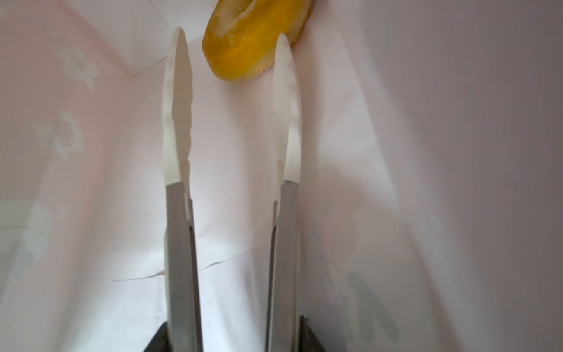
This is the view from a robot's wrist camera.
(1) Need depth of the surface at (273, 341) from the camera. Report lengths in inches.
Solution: 3.1 inches
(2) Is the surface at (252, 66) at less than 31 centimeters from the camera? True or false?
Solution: true
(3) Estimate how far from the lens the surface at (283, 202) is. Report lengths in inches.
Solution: 4.0 inches
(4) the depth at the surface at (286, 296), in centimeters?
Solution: 8.5 centimeters
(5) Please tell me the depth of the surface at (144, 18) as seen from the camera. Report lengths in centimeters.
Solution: 20.5 centimeters
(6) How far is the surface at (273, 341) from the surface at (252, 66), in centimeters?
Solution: 13.9 centimeters
